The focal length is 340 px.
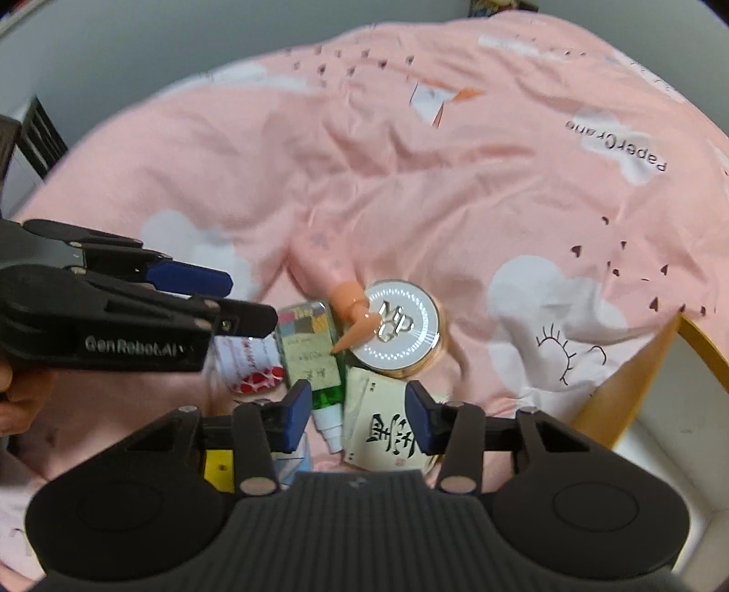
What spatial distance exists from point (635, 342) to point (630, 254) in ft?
0.352

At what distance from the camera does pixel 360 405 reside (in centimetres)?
23.6

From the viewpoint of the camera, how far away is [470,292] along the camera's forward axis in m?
0.254

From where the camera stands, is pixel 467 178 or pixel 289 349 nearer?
pixel 289 349

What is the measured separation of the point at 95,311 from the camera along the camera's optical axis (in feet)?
0.280

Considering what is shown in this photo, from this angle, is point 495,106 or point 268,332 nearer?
point 268,332

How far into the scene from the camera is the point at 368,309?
24.9 cm

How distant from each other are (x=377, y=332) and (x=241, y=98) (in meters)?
0.244

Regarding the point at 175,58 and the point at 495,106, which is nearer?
the point at 495,106

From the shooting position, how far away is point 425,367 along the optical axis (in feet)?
0.818

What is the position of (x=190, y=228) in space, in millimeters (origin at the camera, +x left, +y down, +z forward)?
(132, -61, 242)

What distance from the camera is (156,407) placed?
202 millimetres

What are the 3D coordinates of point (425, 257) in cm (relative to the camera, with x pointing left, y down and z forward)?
(-5.7, -4.1, 28.3)

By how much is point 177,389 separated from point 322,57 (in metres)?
0.453

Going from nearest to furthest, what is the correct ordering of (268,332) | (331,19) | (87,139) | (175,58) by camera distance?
(268,332) → (87,139) → (175,58) → (331,19)

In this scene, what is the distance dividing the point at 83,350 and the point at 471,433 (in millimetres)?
115

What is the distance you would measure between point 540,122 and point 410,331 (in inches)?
14.59

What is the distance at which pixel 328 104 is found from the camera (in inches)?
12.24

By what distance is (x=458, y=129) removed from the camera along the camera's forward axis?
33.9 centimetres

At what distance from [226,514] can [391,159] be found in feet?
1.091

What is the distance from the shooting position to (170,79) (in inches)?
33.71

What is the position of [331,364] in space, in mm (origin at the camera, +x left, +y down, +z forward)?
(19, 43, 246)

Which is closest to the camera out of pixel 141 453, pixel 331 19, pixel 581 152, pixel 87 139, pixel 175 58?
pixel 141 453
